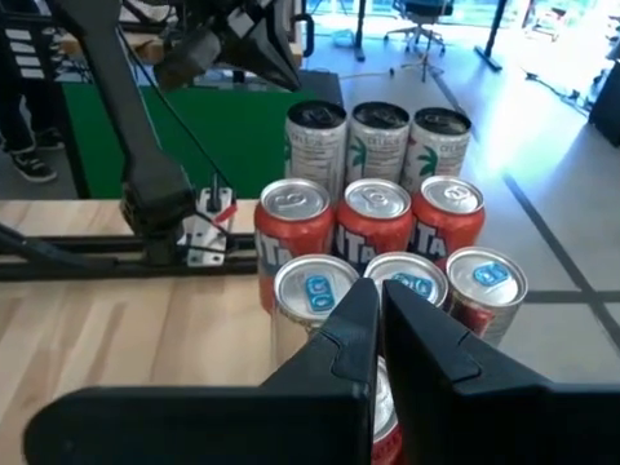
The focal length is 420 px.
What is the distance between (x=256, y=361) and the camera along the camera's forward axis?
524 millimetres

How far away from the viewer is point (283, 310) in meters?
0.244

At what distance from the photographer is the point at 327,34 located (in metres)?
4.435

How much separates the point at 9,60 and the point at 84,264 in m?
1.349

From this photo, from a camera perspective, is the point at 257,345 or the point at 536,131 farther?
the point at 536,131

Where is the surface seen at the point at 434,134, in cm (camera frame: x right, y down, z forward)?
(11.2, -8.8, 36.7)

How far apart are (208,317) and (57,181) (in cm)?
198.3

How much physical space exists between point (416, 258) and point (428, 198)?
0.303 ft

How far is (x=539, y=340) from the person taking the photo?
5.020 ft

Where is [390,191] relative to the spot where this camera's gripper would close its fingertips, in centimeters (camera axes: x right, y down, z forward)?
(4.7, -5.1, 23.8)

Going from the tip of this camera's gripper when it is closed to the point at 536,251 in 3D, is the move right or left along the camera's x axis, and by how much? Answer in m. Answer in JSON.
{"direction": "right", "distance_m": 1.084}

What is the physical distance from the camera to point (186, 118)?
148.7 centimetres

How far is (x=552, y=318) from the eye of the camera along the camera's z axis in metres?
1.610

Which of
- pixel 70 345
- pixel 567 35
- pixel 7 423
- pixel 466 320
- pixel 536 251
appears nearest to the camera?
pixel 466 320

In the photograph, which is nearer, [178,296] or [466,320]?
[466,320]

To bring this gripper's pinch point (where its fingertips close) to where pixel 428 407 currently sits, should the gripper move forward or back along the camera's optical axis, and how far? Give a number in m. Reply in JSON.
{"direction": "back", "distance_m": 0.042}

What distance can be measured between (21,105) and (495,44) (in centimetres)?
420.7

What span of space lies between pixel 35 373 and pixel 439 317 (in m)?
0.563

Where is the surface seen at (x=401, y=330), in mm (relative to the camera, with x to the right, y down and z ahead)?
(18, 19, 81)

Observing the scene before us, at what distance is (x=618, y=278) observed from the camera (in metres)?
1.803

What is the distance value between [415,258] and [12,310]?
553 millimetres

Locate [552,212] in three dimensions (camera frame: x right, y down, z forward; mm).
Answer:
(1345, -111, 2203)

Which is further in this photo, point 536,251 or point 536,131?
point 536,131

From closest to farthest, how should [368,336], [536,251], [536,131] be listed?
[368,336] → [536,251] → [536,131]

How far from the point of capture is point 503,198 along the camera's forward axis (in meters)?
2.296

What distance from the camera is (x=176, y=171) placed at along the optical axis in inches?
21.78

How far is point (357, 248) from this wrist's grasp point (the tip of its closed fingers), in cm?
22.8
